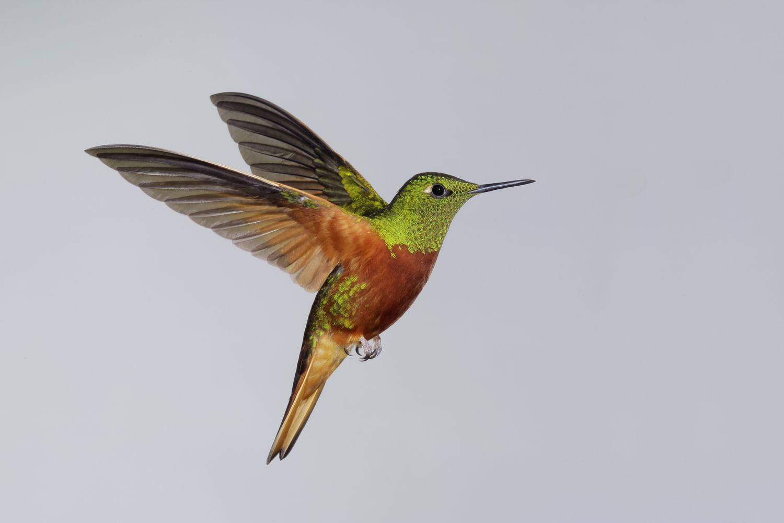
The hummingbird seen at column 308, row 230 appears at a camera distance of 0.33 m.
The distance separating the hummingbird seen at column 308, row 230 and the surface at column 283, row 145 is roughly 0.04 m.
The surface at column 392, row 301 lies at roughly 0.34 m from the camera.
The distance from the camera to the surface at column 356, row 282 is 0.33 m.
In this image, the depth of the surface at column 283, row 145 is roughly 0.36 m.
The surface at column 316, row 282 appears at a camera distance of 0.34 m.
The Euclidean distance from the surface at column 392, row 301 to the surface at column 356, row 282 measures 0.01 m.
